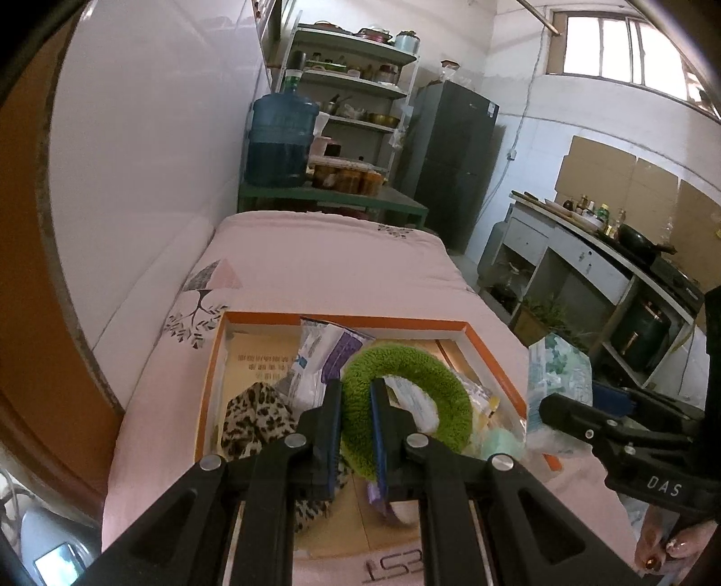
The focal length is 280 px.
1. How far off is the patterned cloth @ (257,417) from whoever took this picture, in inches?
The patterned cloth @ (257,417) sits about 6.8 inches away.
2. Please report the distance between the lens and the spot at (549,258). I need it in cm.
Its depth is about 115.2 centimetres.
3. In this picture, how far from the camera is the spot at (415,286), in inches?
The depth is 18.6 inches.
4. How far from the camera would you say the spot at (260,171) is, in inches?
It's about 37.4 inches away.
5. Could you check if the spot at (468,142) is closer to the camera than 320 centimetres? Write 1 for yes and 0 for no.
1
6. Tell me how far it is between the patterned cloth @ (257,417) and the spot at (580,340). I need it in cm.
Around 140.6 centimetres.
